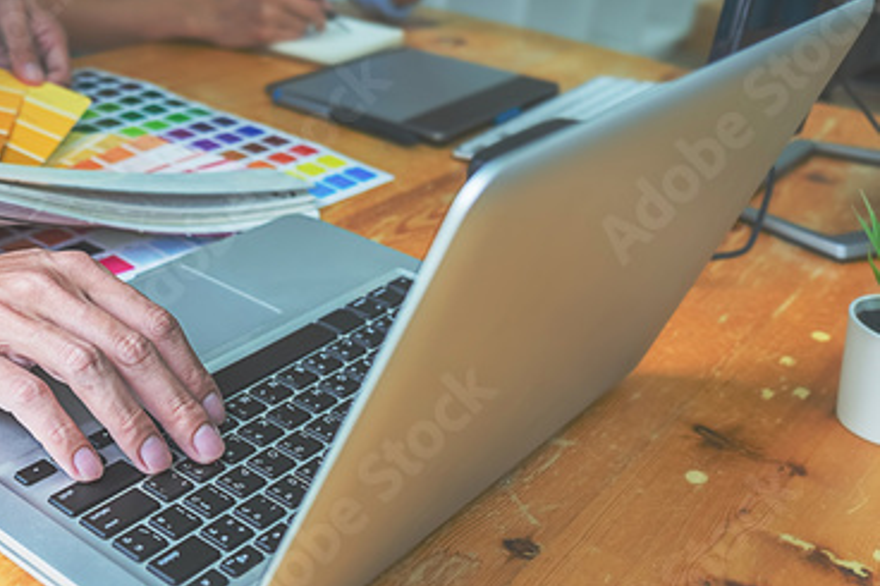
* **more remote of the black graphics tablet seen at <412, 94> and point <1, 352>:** the black graphics tablet seen at <412, 94>
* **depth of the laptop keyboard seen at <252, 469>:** 0.93 metres
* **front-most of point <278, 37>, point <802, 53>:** point <802, 53>
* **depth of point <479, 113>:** 1.37 metres
